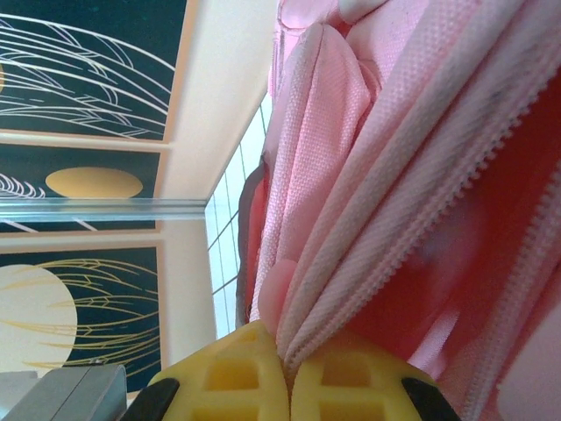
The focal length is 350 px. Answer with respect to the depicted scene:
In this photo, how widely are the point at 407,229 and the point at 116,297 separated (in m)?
0.80

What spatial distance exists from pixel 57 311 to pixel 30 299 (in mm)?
57

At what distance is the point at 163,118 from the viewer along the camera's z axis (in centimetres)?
54.6

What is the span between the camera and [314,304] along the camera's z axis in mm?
71

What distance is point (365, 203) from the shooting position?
65 mm

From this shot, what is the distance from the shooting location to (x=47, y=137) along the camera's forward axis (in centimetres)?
54.4

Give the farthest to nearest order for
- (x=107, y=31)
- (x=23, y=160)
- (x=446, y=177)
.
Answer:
(x=23, y=160) → (x=107, y=31) → (x=446, y=177)

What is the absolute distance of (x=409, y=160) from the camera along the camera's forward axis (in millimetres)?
62

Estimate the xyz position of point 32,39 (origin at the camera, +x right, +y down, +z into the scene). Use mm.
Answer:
(-274, -193, 380)

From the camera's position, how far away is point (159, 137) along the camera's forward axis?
59.0 cm

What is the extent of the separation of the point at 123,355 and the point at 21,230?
1.123 ft

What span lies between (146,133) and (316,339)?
22.83 inches

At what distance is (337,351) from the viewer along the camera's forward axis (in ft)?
0.23

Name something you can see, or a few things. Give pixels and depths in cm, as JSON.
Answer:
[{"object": "backpack", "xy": [394, 175], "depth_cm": 6.3}]

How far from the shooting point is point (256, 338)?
75 mm

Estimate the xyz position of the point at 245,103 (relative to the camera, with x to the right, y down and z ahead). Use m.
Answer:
(-0.052, -0.166, 0.522)

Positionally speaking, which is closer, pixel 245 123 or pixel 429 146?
pixel 429 146

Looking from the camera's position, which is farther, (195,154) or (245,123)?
(195,154)
